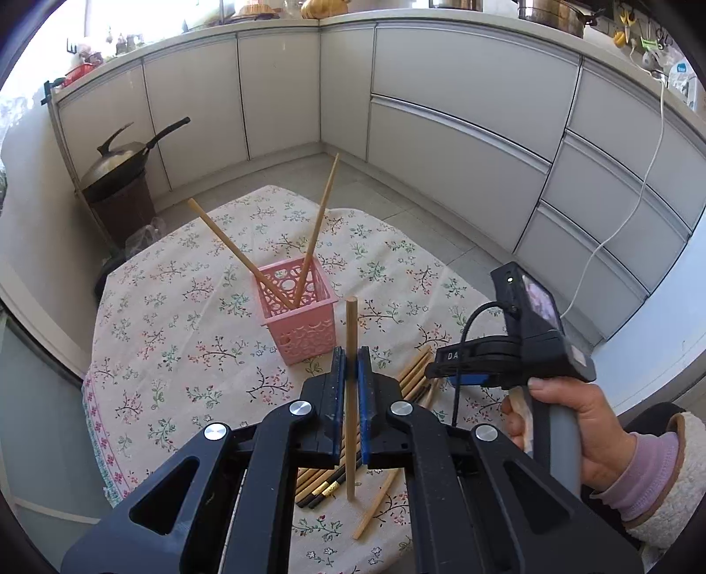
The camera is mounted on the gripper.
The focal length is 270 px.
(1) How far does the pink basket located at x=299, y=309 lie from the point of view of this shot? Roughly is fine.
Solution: 25 cm.
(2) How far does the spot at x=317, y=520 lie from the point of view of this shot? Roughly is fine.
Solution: 20 cm.
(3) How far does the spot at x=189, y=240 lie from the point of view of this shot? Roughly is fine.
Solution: 45 cm.
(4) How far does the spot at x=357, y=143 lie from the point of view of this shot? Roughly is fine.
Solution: 111 cm.
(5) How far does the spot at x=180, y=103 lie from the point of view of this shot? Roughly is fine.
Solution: 74 cm.
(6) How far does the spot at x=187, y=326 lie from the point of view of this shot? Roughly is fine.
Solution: 34 cm.
